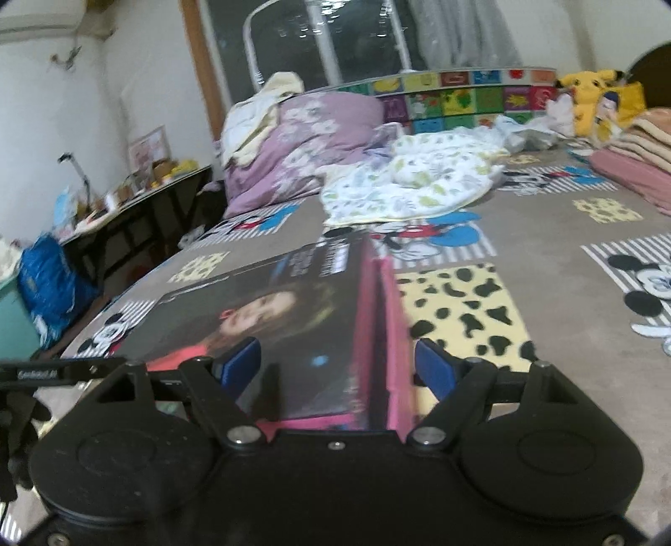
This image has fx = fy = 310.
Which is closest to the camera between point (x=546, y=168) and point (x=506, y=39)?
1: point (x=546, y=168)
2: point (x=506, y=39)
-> 1
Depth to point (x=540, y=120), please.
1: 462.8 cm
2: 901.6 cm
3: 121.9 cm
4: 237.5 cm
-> 3
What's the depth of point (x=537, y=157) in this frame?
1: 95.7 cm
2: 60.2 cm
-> 1
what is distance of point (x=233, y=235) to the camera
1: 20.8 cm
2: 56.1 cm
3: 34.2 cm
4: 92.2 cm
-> 4
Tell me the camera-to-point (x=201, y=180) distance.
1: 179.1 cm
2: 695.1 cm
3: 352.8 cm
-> 1
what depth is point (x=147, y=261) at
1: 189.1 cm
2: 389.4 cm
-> 1
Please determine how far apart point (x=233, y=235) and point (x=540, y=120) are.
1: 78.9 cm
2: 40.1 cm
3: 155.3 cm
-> 3
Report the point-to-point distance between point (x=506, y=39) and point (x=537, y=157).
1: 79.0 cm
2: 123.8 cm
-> 1
